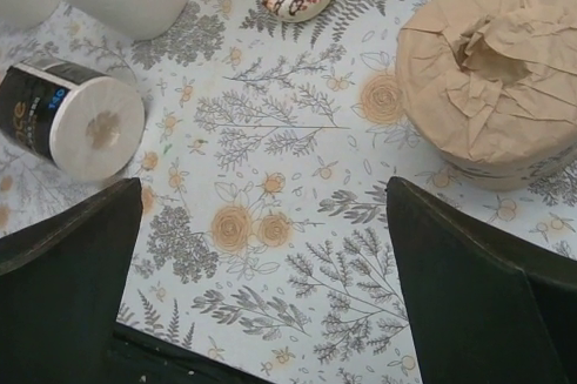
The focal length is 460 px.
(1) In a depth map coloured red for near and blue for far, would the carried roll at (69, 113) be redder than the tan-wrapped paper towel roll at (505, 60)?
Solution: no
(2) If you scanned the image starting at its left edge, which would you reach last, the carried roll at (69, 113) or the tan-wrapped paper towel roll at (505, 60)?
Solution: the tan-wrapped paper towel roll
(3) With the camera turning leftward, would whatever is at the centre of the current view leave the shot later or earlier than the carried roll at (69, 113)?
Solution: earlier
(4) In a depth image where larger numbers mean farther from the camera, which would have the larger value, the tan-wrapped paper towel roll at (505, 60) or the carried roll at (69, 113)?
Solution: the carried roll
